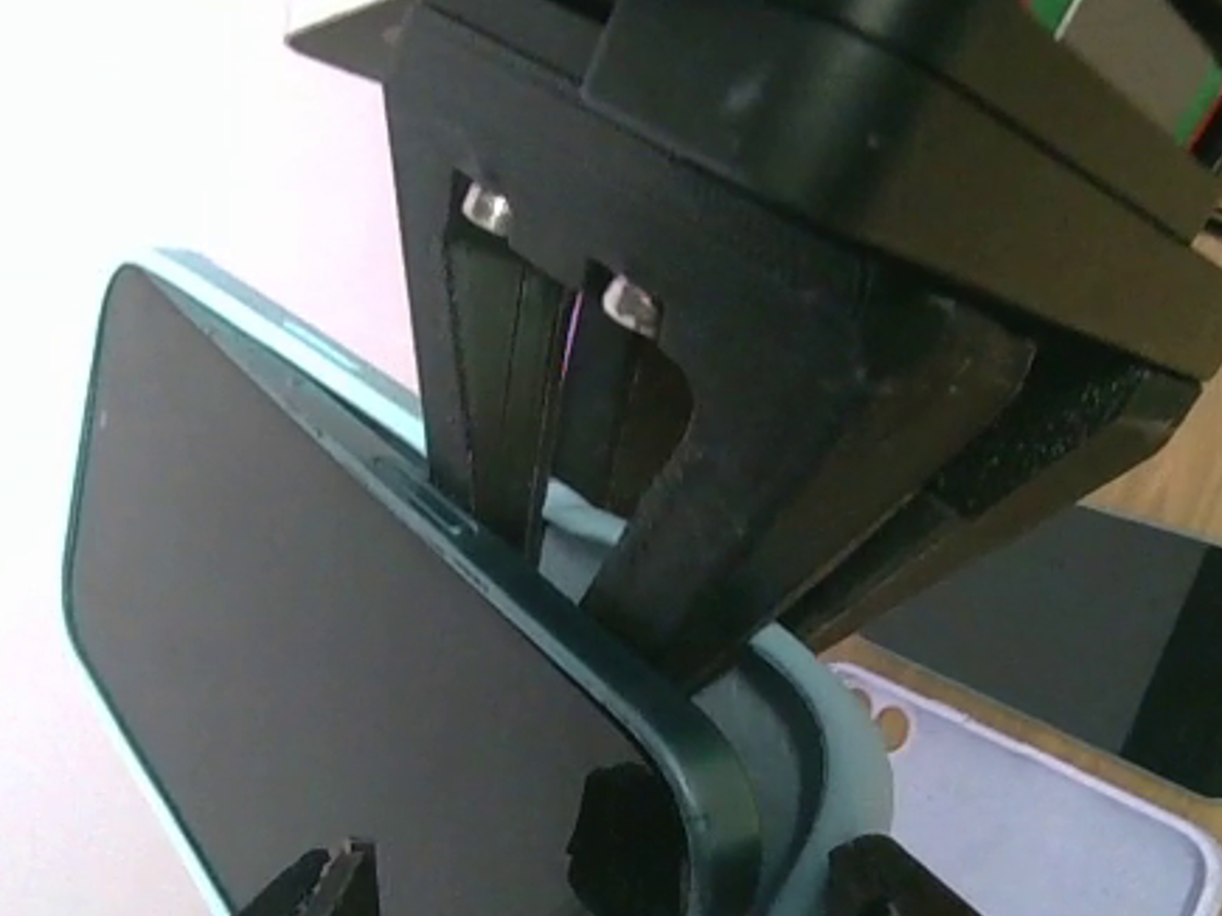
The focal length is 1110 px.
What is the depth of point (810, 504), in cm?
7.9
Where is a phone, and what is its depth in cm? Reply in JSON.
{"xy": [1161, 644], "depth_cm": 32.6}
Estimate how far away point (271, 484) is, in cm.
13.7
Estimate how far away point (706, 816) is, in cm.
8.6
